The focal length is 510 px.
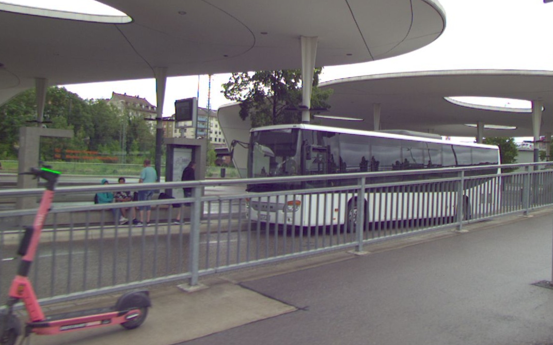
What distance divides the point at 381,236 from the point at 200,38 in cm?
1142

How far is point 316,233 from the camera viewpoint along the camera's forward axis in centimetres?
1461

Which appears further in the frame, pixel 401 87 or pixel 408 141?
pixel 401 87

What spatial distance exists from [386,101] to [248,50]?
19.0 m

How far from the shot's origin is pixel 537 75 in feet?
96.4

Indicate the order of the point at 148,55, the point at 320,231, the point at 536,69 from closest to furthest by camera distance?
the point at 320,231 < the point at 148,55 < the point at 536,69

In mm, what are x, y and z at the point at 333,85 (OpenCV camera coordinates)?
(4026, -5889, 35612)

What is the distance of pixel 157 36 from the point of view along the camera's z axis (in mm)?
21865

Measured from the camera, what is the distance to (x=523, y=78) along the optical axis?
29898 millimetres

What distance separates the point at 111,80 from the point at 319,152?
22722 mm

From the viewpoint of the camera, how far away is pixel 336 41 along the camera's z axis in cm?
2046

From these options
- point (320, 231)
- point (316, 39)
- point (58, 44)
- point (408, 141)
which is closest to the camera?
point (320, 231)

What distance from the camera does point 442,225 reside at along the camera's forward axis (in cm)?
785

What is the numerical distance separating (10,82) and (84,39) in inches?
637

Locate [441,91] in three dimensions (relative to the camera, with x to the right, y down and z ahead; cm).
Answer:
(1064, -508, 3288)

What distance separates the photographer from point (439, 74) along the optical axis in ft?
99.0

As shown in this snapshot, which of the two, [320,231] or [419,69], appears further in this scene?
[419,69]

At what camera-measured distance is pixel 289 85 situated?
31.2m

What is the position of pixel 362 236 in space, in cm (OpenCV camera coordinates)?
(237, 168, 1416)

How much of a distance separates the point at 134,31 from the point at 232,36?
465 cm

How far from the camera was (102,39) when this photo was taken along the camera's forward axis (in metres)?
22.5

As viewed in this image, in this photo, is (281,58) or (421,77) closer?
(281,58)

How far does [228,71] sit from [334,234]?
16.0 m
